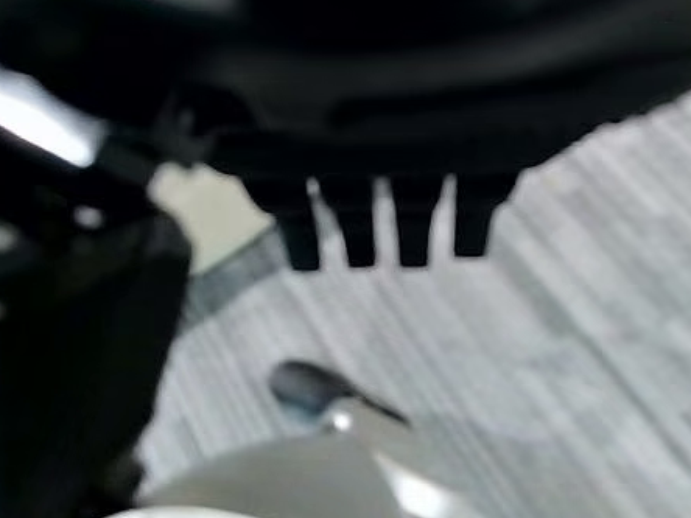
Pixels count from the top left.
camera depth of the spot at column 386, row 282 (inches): 25
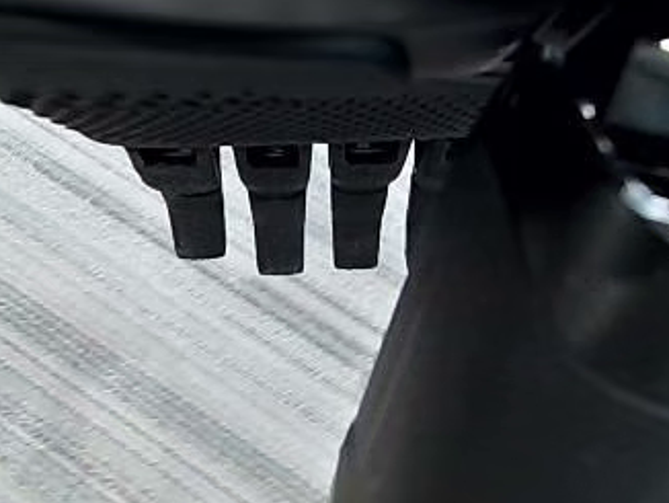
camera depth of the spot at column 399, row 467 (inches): 3
